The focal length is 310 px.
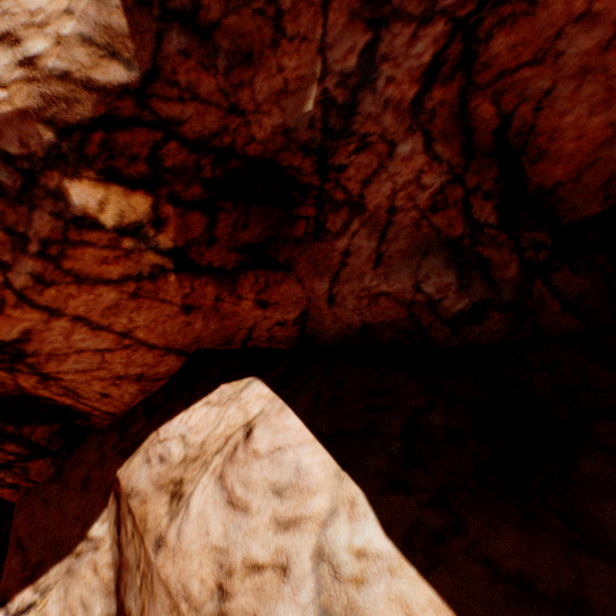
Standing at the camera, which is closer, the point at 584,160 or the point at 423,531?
the point at 423,531

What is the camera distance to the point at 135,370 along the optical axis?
5.12m

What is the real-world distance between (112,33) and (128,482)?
594 cm

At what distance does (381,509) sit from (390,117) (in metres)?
4.50

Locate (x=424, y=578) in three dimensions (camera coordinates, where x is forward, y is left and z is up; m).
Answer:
(2.51, -0.95, -2.21)

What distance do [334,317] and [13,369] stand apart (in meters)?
4.84

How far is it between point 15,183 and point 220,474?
13.7 feet

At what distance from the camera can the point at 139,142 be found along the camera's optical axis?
12.9 ft

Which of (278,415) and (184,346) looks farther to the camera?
(184,346)

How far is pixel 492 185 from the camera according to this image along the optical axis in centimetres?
432

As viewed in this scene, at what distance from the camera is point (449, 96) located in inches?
150

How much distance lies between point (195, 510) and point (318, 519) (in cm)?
154

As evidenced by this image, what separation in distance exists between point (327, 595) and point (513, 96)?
564cm

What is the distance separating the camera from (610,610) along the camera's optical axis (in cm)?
211

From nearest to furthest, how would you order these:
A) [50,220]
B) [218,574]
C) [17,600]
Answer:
[218,574] → [50,220] → [17,600]

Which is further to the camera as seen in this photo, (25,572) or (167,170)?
(25,572)

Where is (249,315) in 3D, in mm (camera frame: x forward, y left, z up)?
(5090, 962, -119)

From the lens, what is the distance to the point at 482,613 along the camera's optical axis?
2.30 metres

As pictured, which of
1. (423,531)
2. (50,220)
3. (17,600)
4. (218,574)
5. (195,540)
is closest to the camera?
(423,531)

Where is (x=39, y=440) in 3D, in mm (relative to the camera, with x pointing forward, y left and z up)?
(5645, 4913, -2425)

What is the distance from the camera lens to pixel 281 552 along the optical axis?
2.96 metres

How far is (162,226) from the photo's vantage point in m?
4.22

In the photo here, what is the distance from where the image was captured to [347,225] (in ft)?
14.5
